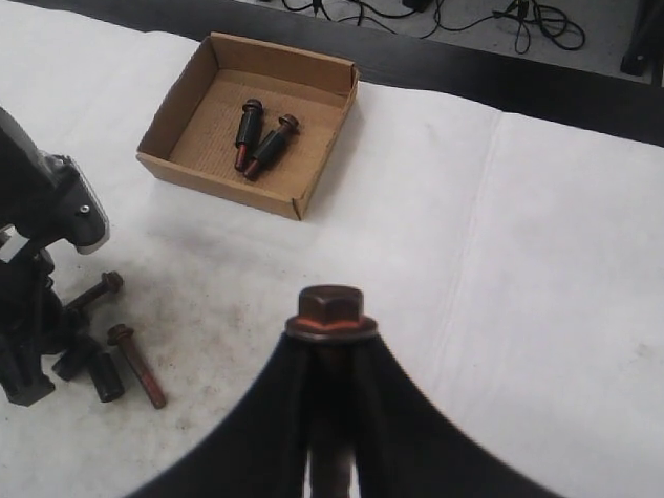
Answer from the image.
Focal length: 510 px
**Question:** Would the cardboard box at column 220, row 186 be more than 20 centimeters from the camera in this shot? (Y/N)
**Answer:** Y

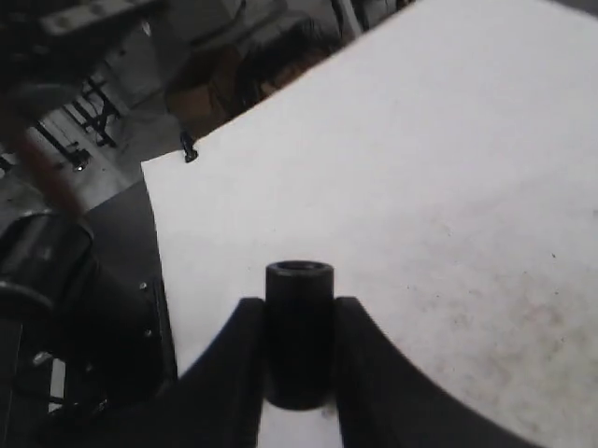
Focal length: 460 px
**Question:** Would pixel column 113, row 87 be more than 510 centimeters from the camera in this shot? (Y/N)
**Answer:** N

